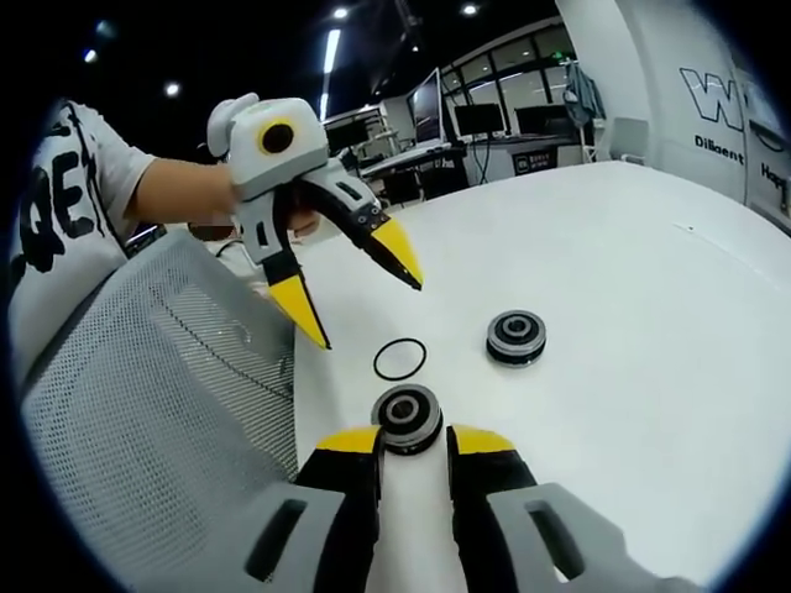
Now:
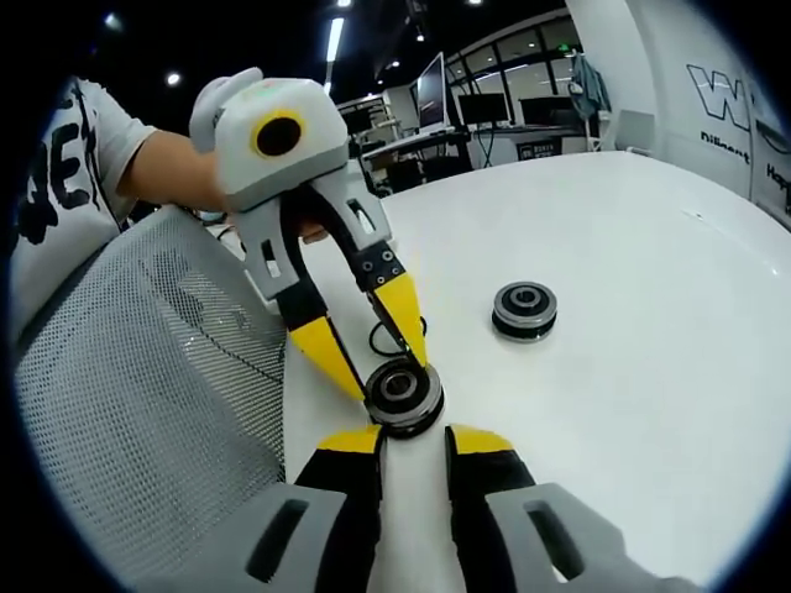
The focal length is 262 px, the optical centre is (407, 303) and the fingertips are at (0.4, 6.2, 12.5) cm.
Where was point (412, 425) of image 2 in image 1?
[414, 445]
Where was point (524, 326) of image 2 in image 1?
[516, 354]
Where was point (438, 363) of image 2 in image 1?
[435, 389]
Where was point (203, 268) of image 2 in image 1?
[210, 291]
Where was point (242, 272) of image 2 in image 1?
[248, 293]
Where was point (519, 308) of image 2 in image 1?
[511, 337]
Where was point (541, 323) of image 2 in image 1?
[532, 350]
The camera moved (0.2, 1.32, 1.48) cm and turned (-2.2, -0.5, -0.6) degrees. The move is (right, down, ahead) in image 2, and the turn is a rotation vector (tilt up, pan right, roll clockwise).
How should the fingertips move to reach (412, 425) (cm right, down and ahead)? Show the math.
Match in image 1: (414, 445)
Lens distortion: too large to triangulate
Depth ≈ 11.8 cm
Right of the camera ≈ 0.2 cm
Down from the camera ≈ 6.0 cm
From the fingertips = (right, down, depth) − fingertips = (0.2, 6.0, 11.8) − (0.4, 6.2, 12.5) = (-0.2, -0.2, -0.7) cm
Between the fingers? yes
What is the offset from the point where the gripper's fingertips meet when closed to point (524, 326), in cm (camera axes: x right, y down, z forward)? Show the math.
Match in image 1: (516, 354)
Lens distortion: too large to triangulate
Depth ≈ 14.3 cm
Right of the camera ≈ 6.9 cm
Down from the camera ≈ 1.4 cm
From the fingertips = (right, down, depth) − fingertips = (6.9, 1.4, 14.3) − (0.4, 6.2, 12.5) = (6.5, -4.8, 1.8) cm
Between the fingers? no
